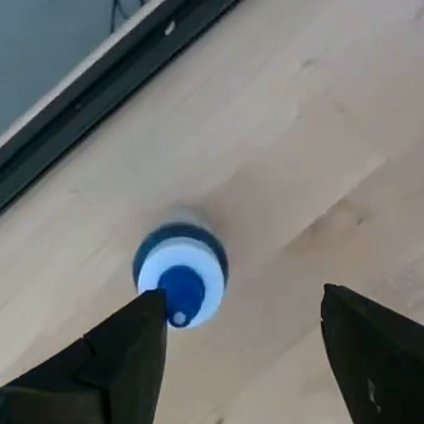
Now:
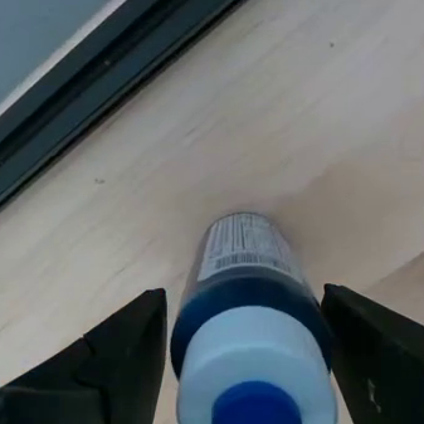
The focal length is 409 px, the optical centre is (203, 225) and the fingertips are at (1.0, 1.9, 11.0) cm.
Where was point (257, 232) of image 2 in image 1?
[190, 219]
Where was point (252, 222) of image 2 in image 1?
[185, 212]
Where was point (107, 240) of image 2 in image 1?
[81, 232]
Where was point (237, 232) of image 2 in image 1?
[175, 220]
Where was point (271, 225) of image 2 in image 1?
[199, 214]
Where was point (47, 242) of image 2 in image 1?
[35, 237]
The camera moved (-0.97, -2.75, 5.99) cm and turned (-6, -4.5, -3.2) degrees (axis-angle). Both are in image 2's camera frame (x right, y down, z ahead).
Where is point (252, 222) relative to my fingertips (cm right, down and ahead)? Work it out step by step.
Same point in image 1: (185, 212)
Lens distortion: small
Without the rotation = (185, 212) rotated by (6, 4.5, 3.2) degrees = (219, 169)
Disparity in y = 169 - 222 = -53 px
Pixels from centre = 169 - 225 = -56 px
Depth = (focal length * move down - pixels from centre * move ahead) / disparity = (409 * (-2.75) - (-56) * 5.99) / (-53) = (-1124.75 - (-335.44)) / (-53) = -789.31 / (-53) = 14.9 cm
Right of the camera = (x - centre x) * depth / focal length = (252 - 203) * 14.9 / 409 = 1.8 cm
Down from the camera = (y - centre y) * depth / focal length = (222 - 225) * 14.9 / 409 = -0.1 cm
Offset = (right, down, depth) - fingertips = (1.8, -0.1, 14.9) - (1.0, 1.9, 11.0) = (0.8, -2.0, 3.9) cm
Between the fingers? no
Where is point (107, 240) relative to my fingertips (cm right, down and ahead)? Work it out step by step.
Same point in image 1: (81, 232)
Lens distortion: small
Without the rotation = (81, 232) rotated by (6, 4.5, 3.2) degrees = (116, 184)
Disparity in y = 184 - 240 = -56 px
Pixels from centre = 184 - 225 = -41 px
Depth = (focal length * move down - pixels from centre * move ahead) / disparity = (409 * (-2.75) - (-41) * 5.99) / (-56) = (-1124.75 - (-245.59)) / (-56) = -879.16 / (-56) = 15.7 cm
Right of the camera = (x - centre x) * depth / focal length = (107 - 203) * 15.7 / 409 = -3.7 cm
Down from the camera = (y - centre y) * depth / focal length = (240 - 225) * 15.7 / 409 = 0.6 cm
Offset = (right, down, depth) - fingertips = (-3.7, 0.6, 15.7) - (1.0, 1.9, 11.0) = (-4.7, -1.3, 4.7) cm
Between the fingers? no
